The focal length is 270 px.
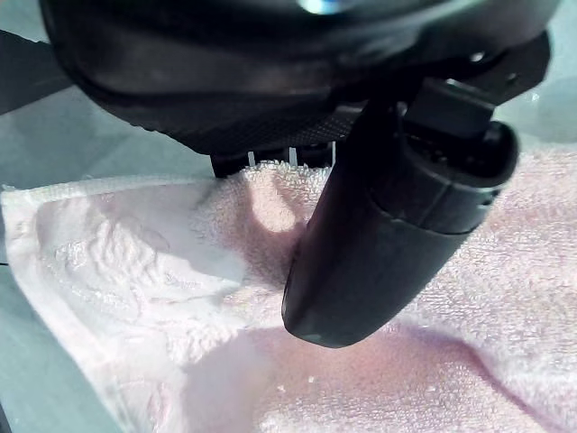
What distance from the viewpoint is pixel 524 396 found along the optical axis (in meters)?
0.10

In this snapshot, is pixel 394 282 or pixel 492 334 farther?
pixel 492 334

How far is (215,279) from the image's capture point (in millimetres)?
122

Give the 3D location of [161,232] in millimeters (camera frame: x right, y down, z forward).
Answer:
(-63, 2, 123)

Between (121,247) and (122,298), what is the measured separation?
2.5 cm

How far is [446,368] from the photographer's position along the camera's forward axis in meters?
0.10

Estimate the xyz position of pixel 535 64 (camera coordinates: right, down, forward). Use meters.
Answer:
(0.041, -0.029, 0.047)

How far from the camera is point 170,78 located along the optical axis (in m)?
0.05

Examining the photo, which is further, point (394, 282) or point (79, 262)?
point (79, 262)

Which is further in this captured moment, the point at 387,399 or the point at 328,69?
the point at 387,399

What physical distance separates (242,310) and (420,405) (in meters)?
0.08

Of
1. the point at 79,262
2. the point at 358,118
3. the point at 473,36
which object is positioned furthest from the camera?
the point at 79,262

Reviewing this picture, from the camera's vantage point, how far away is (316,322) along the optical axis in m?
0.08

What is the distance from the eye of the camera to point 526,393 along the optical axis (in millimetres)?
95

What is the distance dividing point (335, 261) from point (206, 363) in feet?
0.37

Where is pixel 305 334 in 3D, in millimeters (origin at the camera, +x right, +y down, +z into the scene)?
(1, 33, 84)

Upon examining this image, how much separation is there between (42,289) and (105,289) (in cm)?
3.2

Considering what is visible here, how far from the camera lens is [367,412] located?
111 mm

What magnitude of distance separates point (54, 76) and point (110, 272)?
289 mm

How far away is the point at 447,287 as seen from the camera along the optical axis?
9.2cm

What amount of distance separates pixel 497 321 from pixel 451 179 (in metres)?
0.07

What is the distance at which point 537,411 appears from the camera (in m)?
0.10

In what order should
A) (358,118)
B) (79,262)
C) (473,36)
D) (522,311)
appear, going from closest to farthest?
(473,36), (358,118), (522,311), (79,262)
